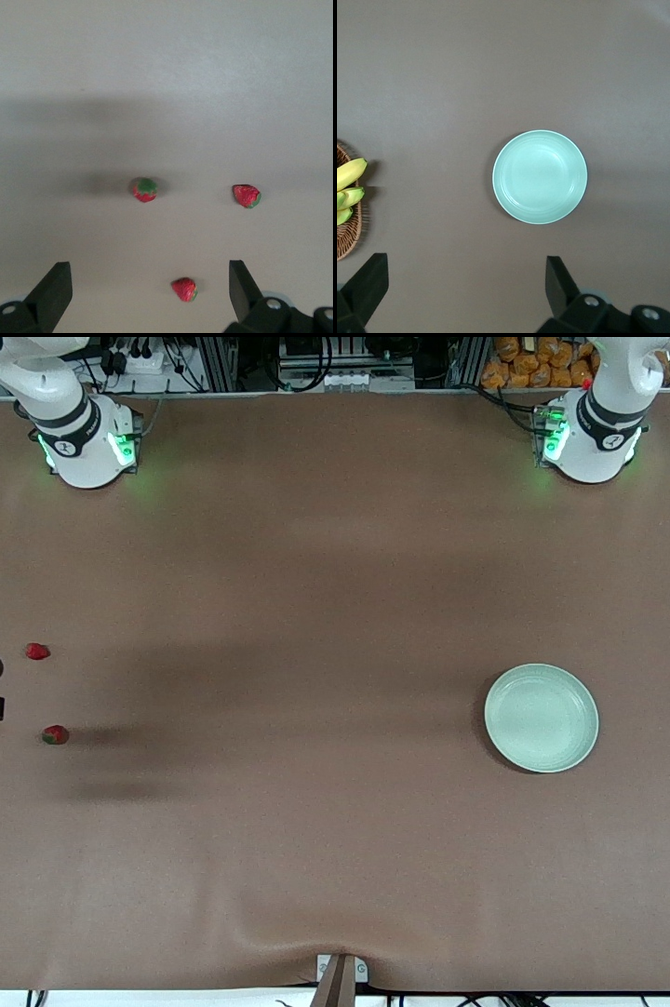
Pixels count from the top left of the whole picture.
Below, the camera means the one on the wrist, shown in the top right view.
| distance between the pale mint plate at x=540, y=177 and pixel x=409, y=47 | 386 mm |
| true distance pixel x=582, y=119 to pixel x=415, y=116 | 355 mm |
| pixel x=409, y=47 observed depth | 543 mm |
| pixel x=472, y=179 camera range | 581 mm |
| distance from camera to pixel x=540, y=264 | 612 mm |
| Euclidean pixel x=409, y=242–pixel x=408, y=123 | 263 mm |
| 3D dist pixel x=540, y=264 to pixel x=472, y=179 | 248 mm |
